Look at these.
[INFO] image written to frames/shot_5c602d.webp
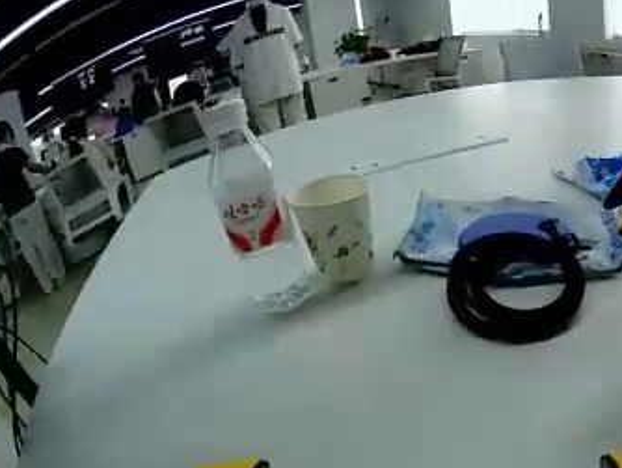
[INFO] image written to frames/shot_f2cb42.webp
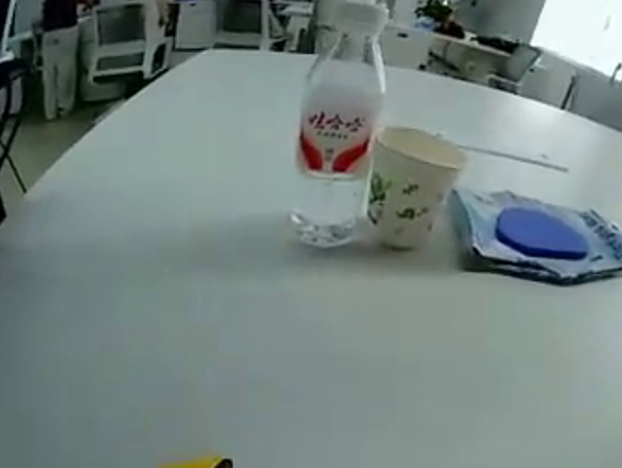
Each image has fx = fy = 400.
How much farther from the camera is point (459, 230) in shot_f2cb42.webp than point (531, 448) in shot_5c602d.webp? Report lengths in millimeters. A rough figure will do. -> 179 millimetres.
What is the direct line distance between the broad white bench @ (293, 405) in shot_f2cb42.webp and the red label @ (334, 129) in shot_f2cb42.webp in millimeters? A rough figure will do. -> 164 millimetres.
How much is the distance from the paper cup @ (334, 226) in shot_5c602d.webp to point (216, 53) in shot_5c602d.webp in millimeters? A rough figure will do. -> 3225 millimetres.
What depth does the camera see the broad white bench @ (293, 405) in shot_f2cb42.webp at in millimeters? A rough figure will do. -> 191 millimetres.
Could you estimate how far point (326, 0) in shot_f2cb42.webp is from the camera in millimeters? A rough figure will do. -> 2431 millimetres.
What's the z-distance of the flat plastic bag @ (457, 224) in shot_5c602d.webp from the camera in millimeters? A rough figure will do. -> 362 millimetres.
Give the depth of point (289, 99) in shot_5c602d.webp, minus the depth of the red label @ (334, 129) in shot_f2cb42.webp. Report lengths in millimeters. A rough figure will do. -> 2604 millimetres.
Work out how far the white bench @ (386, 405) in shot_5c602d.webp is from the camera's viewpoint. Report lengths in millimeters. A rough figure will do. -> 219 millimetres.
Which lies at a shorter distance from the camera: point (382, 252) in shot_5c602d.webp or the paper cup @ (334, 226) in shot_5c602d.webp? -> The paper cup @ (334, 226) in shot_5c602d.webp.
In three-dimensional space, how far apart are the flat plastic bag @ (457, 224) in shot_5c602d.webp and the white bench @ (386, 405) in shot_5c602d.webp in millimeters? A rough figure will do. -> 207 millimetres.
